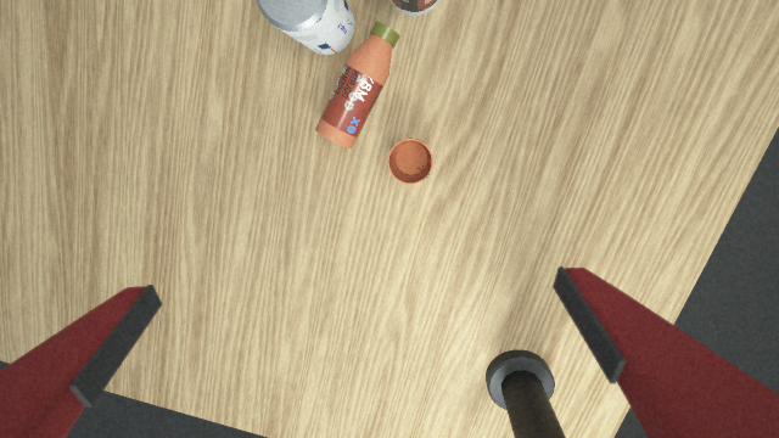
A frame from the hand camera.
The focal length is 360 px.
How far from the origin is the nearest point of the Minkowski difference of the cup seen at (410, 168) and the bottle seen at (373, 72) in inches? 1.7
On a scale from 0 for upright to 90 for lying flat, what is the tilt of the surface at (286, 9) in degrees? 90
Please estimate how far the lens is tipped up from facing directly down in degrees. 16
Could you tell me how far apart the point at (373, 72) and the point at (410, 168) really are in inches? 4.7
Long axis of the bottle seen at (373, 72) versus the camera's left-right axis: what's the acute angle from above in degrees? 61
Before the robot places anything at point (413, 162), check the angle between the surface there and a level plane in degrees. 0
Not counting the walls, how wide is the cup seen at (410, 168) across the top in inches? 1.9
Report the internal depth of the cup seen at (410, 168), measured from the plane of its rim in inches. 1.5
